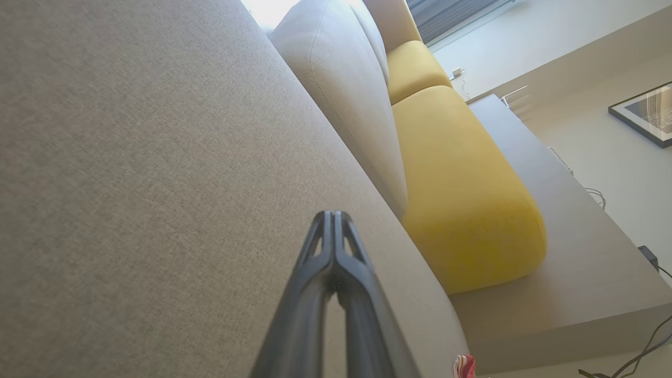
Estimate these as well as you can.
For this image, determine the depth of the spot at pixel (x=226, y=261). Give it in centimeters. Approximately 17.6 cm.
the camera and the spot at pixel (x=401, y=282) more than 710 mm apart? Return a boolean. false
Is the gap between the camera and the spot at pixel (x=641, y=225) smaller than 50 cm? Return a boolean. false
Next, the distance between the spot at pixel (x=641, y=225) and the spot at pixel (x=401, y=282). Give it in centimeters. That's roughly 130.0 cm.
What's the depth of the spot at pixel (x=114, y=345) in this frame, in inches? Somewhere near 4.6 in.
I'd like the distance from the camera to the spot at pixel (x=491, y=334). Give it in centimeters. The depth is 84.3 cm.
